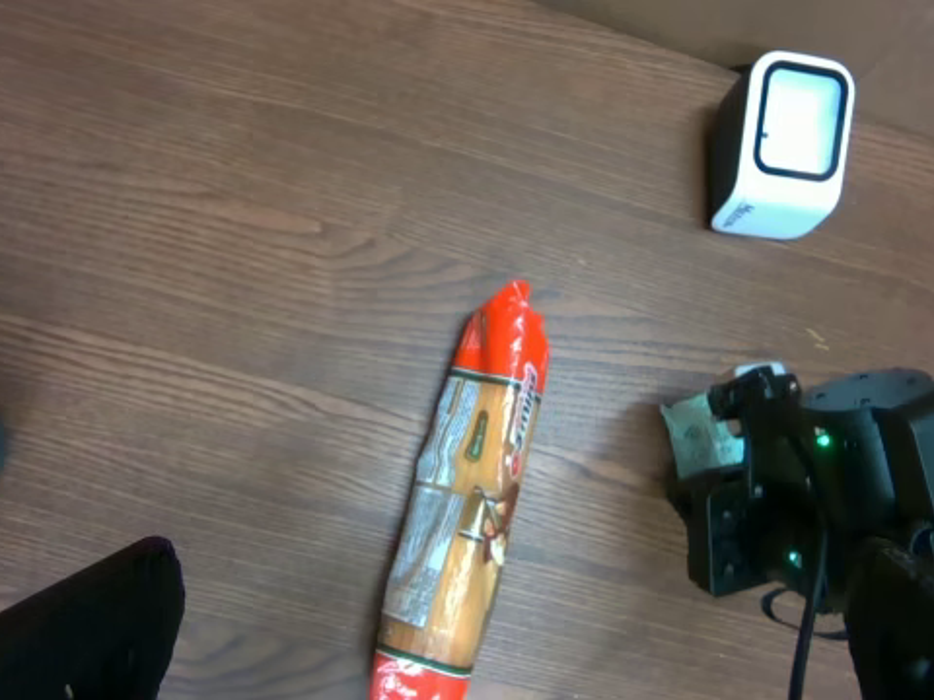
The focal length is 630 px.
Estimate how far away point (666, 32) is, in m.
0.552
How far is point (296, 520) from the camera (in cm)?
41.9
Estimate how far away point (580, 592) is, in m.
0.444
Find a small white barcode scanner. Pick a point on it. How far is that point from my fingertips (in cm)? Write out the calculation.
Where the fingertips would meet: at (499, 575), depth: about 9.5 cm
Small white barcode scanner: at (781, 127), depth: about 47.5 cm
Ahead = object depth - fingertip depth = 47.5 - 9.5 = 38.0 cm
Right of the fingertips: about 20.9 cm
Down from the fingertips: about -20.4 cm
Straight-line distance = sqrt(ahead^2 + right^2 + down^2) = sqrt(38.0^2 + 20.9^2 + (-20.4)^2) = 47.9 cm
